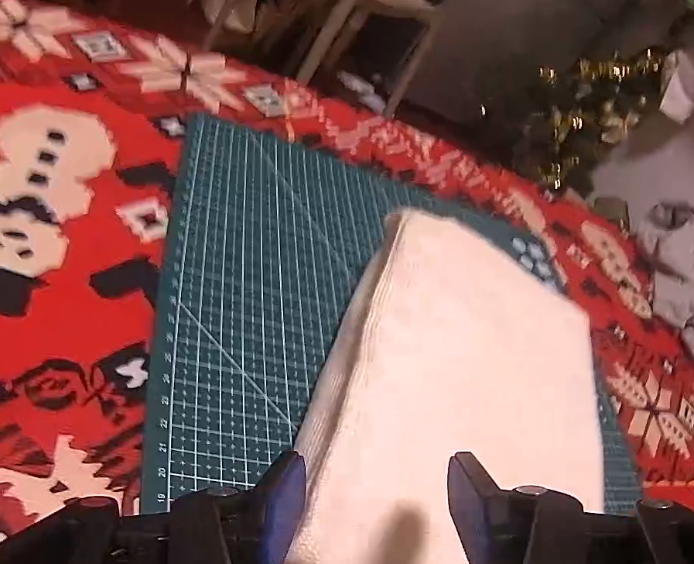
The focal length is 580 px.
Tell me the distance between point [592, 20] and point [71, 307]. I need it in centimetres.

185.3 centimetres

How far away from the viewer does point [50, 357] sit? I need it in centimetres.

19.9 centimetres

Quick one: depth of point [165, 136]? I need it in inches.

12.7 inches

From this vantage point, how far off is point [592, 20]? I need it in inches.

62.9 inches

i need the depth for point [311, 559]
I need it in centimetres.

15.3 centimetres

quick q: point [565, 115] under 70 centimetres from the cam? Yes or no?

no

